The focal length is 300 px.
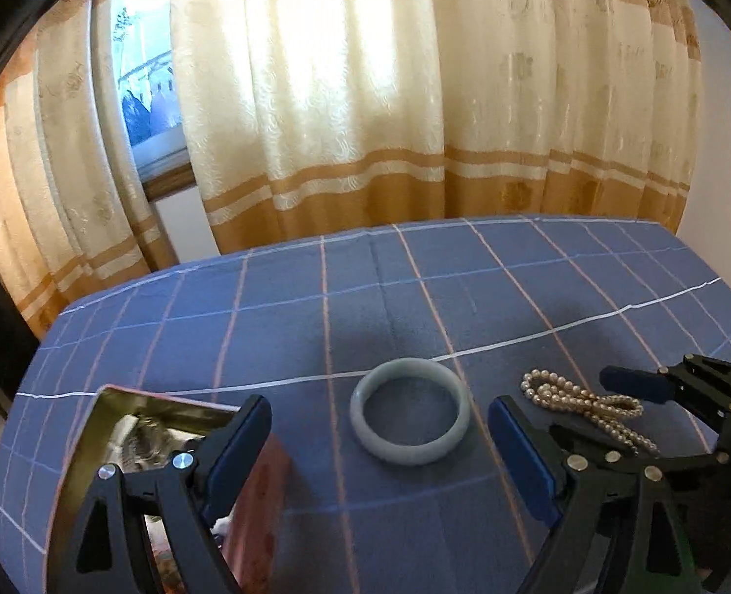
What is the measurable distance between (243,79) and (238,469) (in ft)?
2.21

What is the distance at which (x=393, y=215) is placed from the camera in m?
0.73

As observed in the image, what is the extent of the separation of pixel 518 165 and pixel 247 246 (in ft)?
2.26

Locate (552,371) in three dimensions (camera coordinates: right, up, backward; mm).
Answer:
(134, -52, -182)

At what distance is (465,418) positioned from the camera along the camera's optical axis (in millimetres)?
154

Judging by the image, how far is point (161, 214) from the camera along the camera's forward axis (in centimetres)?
65.6

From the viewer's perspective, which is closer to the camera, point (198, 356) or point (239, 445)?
point (239, 445)

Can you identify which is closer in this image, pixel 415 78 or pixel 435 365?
pixel 435 365

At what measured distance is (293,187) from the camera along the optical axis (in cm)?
58.3

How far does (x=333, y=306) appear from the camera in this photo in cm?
26.0

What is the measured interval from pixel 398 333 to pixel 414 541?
0.15 meters

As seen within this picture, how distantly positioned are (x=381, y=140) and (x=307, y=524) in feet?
2.31

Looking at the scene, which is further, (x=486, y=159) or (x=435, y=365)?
(x=486, y=159)

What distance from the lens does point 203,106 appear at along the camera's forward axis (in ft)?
1.50

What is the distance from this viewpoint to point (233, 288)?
296 millimetres

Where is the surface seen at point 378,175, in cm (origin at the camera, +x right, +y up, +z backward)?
(2.8, 28.6, -67.3)

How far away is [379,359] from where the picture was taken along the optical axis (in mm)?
212
